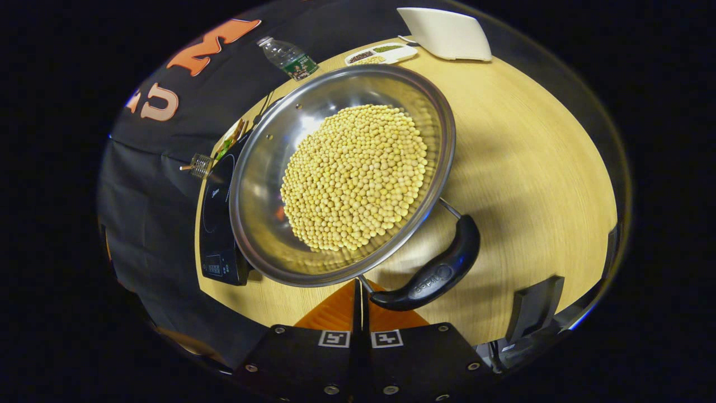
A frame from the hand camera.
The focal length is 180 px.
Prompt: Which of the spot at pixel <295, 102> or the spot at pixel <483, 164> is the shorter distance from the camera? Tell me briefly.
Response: That's the spot at pixel <483, 164>.

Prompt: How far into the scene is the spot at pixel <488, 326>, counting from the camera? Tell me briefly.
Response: Depth: 0.119 meters.

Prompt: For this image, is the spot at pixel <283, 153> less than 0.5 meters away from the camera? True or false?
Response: true

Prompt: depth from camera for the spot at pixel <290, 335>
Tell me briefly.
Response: Around 0.063 meters.

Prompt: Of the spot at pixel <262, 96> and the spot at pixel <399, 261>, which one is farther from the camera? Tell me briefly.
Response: Farther: the spot at pixel <262, 96>

